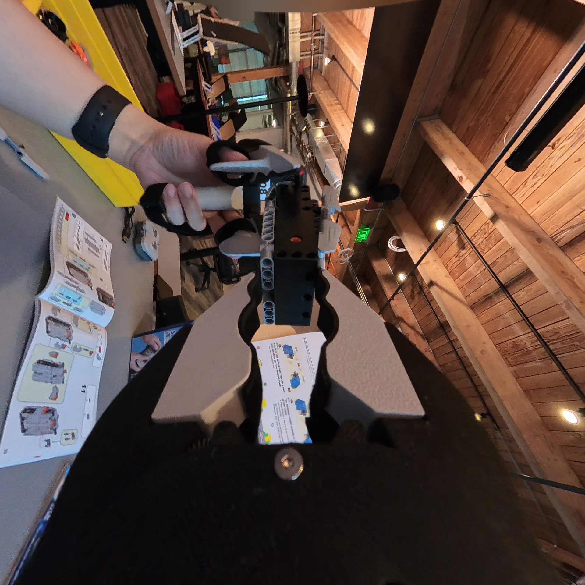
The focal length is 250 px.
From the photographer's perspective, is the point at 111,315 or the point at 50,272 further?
the point at 111,315

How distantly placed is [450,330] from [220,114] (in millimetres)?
5006

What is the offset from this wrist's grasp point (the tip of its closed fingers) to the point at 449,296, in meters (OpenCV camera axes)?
(2.068, 0.067, 3.070)

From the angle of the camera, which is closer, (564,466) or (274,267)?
(274,267)

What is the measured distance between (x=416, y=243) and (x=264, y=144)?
3917 mm

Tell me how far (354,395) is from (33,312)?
42.0 cm

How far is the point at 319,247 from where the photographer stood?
0.451 feet

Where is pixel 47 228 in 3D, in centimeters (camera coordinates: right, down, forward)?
(-35.8, -9.4, 35.9)

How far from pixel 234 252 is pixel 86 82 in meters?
0.190

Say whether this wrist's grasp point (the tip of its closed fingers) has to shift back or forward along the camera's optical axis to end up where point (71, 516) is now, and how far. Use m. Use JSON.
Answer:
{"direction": "back", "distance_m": 0.107}

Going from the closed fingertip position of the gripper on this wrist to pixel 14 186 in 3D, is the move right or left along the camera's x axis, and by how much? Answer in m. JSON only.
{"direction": "left", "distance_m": 0.362}

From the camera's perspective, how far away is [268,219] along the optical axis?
0.154 meters

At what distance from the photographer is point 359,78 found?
4480mm

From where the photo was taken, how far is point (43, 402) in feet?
0.965

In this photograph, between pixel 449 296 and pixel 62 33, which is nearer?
pixel 62 33

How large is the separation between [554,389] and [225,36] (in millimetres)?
4012

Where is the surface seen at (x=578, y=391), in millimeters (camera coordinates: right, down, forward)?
(2481, 854, 2127)

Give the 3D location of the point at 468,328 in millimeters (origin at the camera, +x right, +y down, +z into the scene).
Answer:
(2167, 444, 3017)

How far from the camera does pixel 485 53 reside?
2.306m

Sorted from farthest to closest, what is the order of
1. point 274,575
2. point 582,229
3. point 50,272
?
1. point 582,229
2. point 50,272
3. point 274,575

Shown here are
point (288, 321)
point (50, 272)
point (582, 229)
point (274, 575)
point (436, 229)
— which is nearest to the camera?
point (274, 575)

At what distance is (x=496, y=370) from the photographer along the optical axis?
278.6 centimetres

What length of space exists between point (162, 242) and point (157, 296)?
208 mm

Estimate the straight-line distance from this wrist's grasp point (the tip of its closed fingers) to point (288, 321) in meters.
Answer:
0.032

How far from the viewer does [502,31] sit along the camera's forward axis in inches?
83.69

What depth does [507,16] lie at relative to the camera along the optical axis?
2.072 meters

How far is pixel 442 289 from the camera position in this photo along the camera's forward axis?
3.269m
